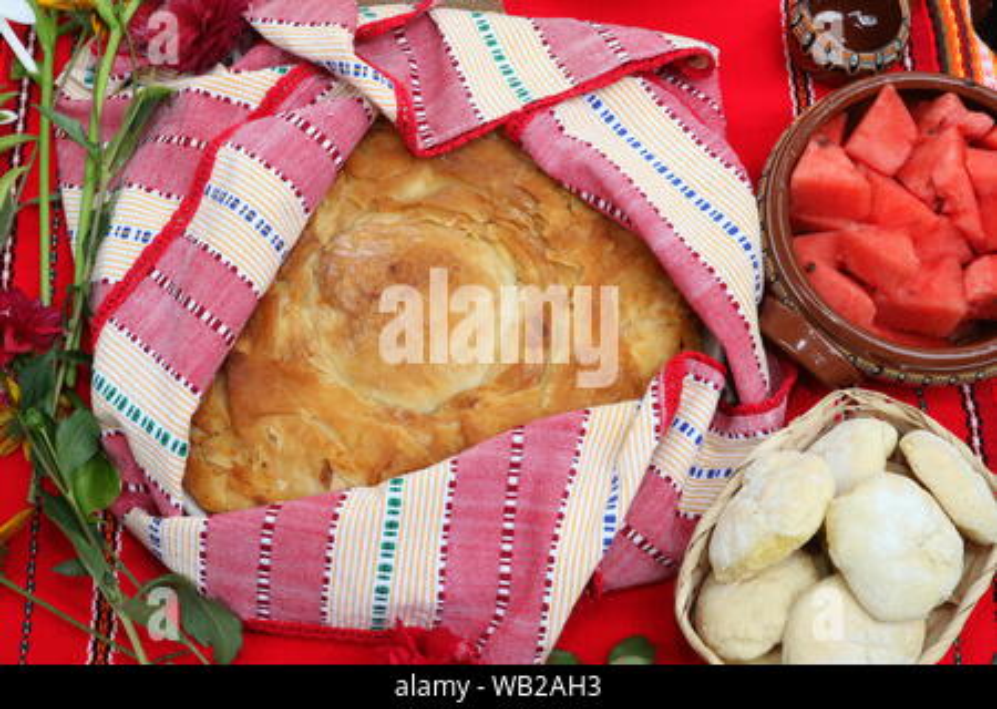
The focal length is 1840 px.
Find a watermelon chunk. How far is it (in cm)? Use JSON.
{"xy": [944, 180], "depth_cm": 110.5}
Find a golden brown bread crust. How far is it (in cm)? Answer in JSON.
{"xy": [335, 324], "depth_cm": 105.7}
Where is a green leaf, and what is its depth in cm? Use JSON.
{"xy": [193, 617], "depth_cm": 104.1}
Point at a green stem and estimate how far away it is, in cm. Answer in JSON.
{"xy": [45, 167], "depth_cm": 111.4}
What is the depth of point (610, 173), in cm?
107.3
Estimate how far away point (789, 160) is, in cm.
111.4
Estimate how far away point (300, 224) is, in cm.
106.9
